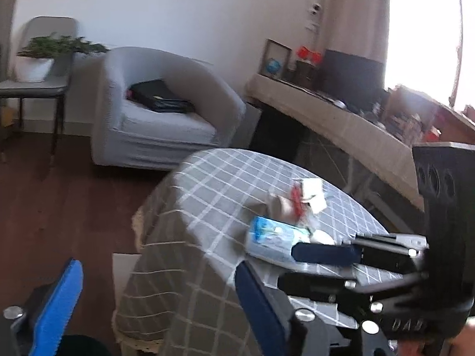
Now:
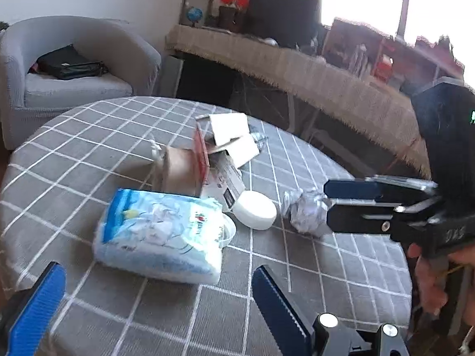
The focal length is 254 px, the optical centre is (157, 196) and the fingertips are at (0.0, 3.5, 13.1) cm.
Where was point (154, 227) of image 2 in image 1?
[278, 238]
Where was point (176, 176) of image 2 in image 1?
[286, 213]
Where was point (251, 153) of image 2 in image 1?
[322, 206]
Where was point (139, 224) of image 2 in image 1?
[271, 235]
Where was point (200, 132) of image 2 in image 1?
[297, 189]
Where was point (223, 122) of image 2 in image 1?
[308, 184]
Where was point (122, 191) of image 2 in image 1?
[257, 217]
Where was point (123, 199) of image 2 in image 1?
[259, 221]
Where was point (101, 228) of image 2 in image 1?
[250, 235]
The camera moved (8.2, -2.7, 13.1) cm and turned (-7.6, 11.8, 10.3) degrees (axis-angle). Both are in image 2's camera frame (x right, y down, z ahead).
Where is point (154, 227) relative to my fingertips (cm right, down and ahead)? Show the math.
Match in image 1: (278, 238)
Lens distortion: too large to triangulate
Estimated depth ≈ 14.2 cm
Right of the camera = (x - centre x) × depth / focal length = (154 - 157) × 14.2 / 254 = -0.2 cm
Down from the camera = (y - centre y) × depth / focal length = (227 - 196) × 14.2 / 254 = 1.7 cm
Offset = (right, down, depth) - fingertips = (-0.2, 1.7, 14.2) - (0.0, 3.5, 13.1) = (-0.2, -1.8, 1.1) cm
Between the fingers? no
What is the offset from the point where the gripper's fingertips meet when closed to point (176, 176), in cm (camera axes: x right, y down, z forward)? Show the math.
Match in image 1: (286, 213)
Lens distortion: too large to triangulate
Estimated depth ≈ 17.8 cm
Right of the camera = (x - centre x) × depth / focal length = (176 - 157) × 17.8 / 254 = 1.3 cm
Down from the camera = (y - centre y) × depth / focal length = (176 - 196) × 17.8 / 254 = -1.4 cm
Offset = (right, down, depth) - fingertips = (1.3, -1.4, 17.8) - (0.0, 3.5, 13.1) = (1.3, -4.9, 4.7) cm
Between the fingers? no
